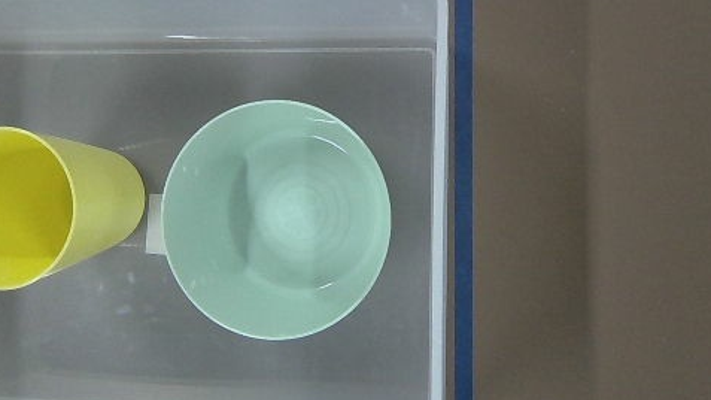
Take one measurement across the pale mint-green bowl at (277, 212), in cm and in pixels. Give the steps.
Physical span ~ 12.2 cm
Opposite edges: (276, 100), (276, 339)
Span in pixels = 339 - 100 = 239 px
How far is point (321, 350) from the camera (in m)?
0.394
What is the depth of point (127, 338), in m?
0.409
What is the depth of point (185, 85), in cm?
40.9
